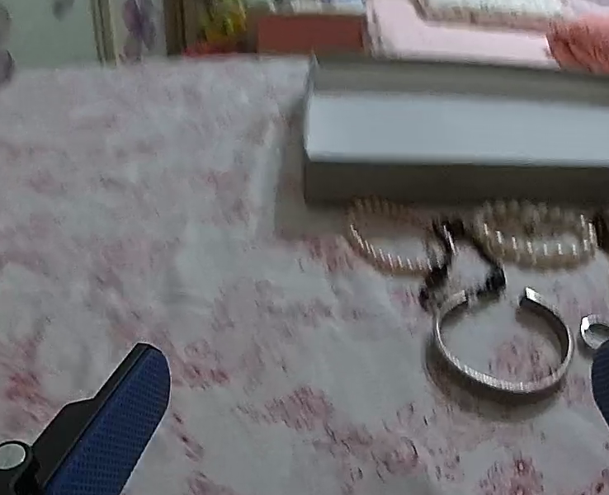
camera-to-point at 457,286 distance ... 0.25 meters
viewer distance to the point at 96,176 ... 0.34 meters
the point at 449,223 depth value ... 0.29 meters
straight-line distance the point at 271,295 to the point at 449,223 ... 0.11 meters
